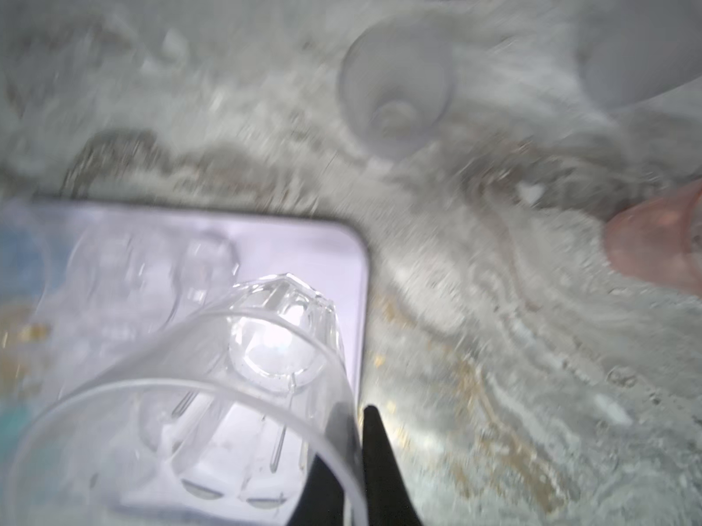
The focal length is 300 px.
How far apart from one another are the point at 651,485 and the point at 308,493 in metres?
0.33

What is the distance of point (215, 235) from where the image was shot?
279mm

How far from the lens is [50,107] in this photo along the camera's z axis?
0.992 feet

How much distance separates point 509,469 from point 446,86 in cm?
31.3

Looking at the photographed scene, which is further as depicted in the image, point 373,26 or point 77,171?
point 77,171

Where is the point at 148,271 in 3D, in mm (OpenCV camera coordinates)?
(-194, 7, 287)

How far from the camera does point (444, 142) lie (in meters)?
0.26

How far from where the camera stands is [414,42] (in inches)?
10.30

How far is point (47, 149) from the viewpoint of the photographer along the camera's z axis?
302mm

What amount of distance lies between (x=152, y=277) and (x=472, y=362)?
30.4 cm

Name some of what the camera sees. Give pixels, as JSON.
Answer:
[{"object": "pink glass", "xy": [700, 232]}]

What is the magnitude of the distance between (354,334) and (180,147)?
0.774ft

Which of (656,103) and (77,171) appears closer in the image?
(656,103)

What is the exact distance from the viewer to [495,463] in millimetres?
252

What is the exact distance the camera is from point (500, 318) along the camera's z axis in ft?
0.82

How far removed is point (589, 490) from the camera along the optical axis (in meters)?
0.24

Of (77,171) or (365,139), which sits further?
(77,171)

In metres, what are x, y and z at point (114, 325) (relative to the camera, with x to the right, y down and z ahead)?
(-0.229, 0.056, 0.291)
